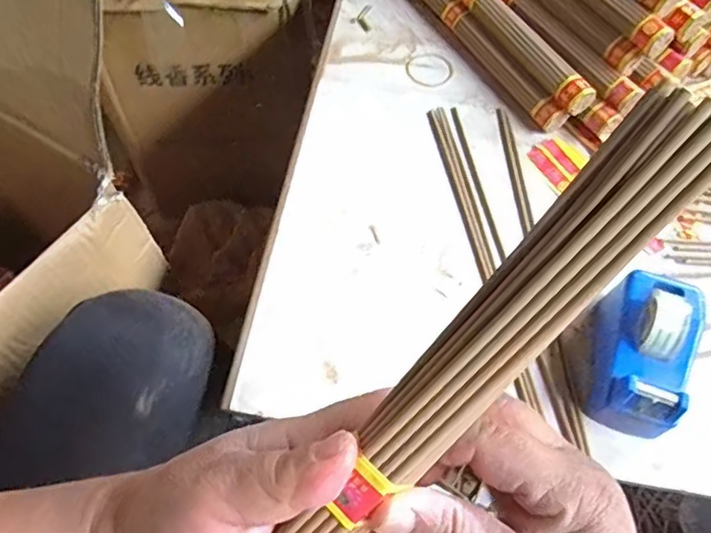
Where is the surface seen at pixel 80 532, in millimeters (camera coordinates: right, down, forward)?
(-108, 105, 231)

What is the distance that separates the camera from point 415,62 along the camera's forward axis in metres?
0.57

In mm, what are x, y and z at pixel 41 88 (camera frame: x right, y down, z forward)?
(-256, -144, 477)

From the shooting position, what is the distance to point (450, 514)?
0.636 ft

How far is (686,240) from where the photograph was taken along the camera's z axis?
472 millimetres

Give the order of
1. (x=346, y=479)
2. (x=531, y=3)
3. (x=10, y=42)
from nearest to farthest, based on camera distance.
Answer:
(x=346, y=479), (x=10, y=42), (x=531, y=3)

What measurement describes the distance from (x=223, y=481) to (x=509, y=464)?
0.314 feet

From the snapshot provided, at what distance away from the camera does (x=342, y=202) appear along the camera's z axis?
47.5 cm

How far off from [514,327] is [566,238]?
31mm

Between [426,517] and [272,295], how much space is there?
27.0 centimetres

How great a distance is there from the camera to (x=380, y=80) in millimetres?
553

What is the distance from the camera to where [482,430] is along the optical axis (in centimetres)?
20.1

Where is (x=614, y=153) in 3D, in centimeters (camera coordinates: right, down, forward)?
(7.5, -3.3, 16.9)

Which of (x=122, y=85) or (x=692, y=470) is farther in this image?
(x=122, y=85)

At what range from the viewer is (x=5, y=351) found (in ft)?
1.48

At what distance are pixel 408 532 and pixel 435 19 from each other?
522 millimetres

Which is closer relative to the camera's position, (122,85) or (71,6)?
(71,6)

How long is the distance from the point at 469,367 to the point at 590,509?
0.06m

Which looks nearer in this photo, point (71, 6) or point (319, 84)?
point (71, 6)

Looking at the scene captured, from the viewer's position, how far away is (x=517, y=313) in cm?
17.6

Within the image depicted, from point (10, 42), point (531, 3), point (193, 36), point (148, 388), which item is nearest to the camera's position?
point (148, 388)

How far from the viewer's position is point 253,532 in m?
0.20

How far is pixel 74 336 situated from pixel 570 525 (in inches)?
12.84
